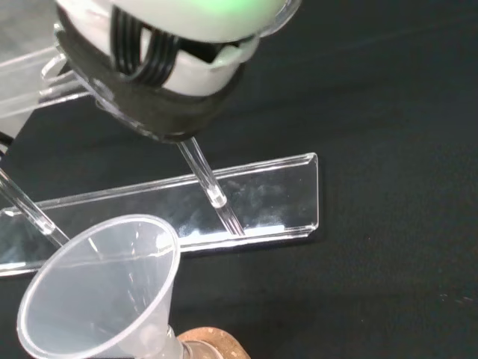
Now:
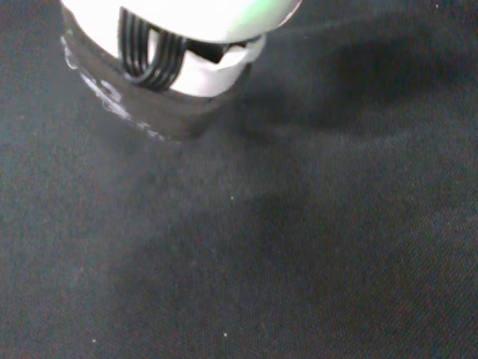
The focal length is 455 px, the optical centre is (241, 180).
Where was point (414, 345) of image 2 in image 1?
out of view
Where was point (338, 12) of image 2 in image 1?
out of view
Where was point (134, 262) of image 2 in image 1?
[453, 246]
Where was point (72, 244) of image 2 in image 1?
[420, 237]
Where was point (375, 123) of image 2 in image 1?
out of view
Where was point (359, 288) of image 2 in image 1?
out of view
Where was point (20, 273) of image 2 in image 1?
[398, 245]
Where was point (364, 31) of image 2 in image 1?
out of view
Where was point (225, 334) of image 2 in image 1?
out of view
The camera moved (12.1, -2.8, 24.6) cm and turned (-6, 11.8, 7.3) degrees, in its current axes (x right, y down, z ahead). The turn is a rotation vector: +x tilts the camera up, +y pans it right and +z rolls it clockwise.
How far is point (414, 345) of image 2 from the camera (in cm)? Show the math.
In image 1: out of view, so can't triangulate
Estimated depth: about 10.2 cm
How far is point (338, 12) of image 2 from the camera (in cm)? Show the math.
In image 1: out of view, so can't triangulate
Estimated depth: about 17.2 cm
